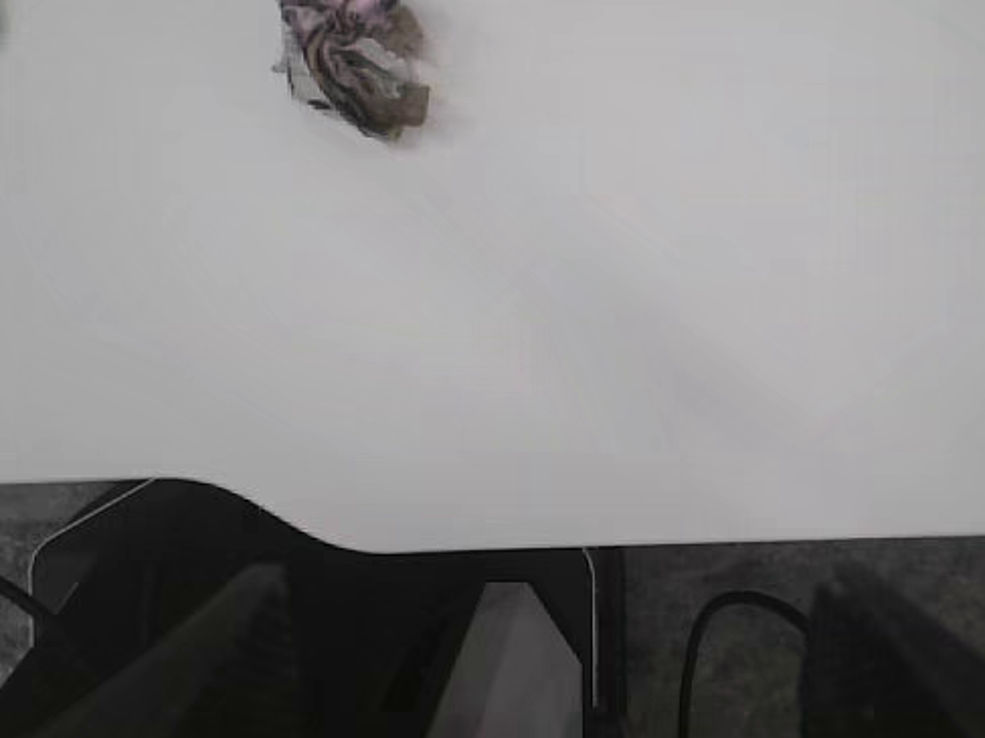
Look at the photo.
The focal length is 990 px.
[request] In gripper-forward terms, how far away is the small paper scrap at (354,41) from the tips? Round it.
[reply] 17cm.
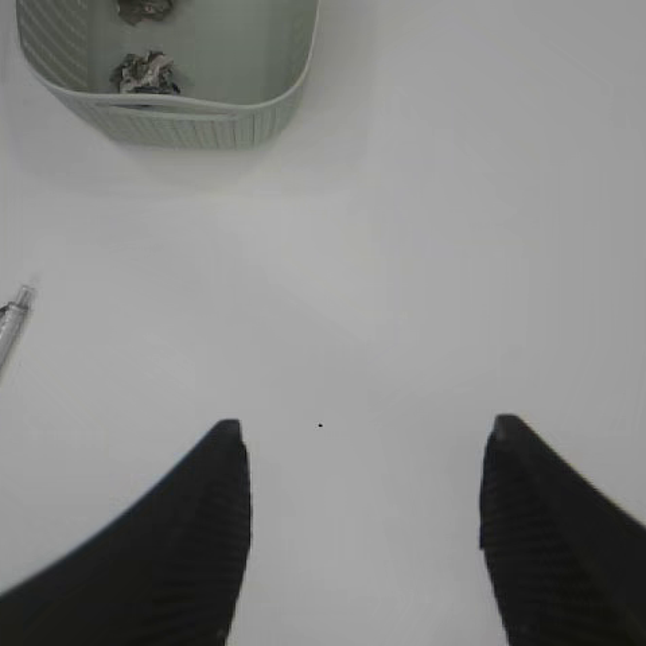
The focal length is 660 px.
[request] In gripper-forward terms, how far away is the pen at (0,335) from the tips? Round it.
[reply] 26cm.
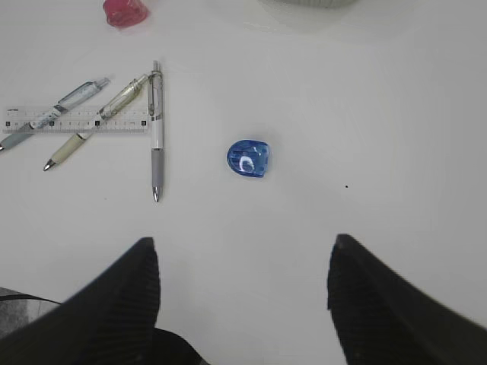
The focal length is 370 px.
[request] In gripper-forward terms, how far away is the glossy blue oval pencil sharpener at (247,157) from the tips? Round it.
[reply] 24cm.
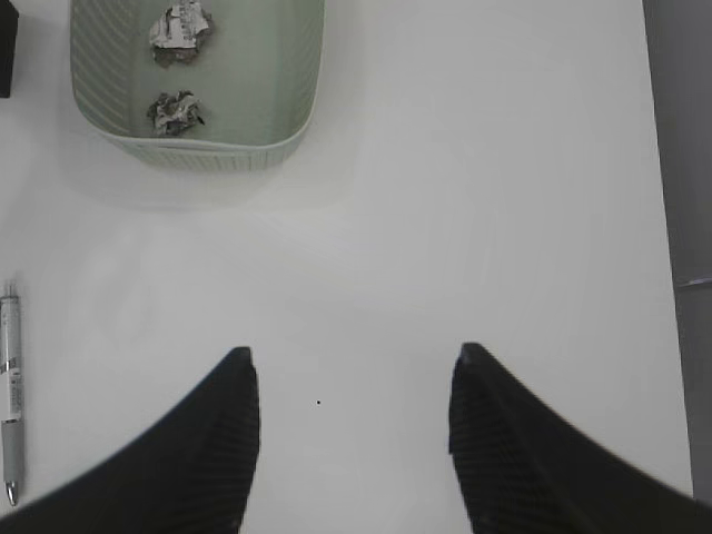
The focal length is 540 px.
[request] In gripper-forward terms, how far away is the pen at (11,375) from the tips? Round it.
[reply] 21cm.
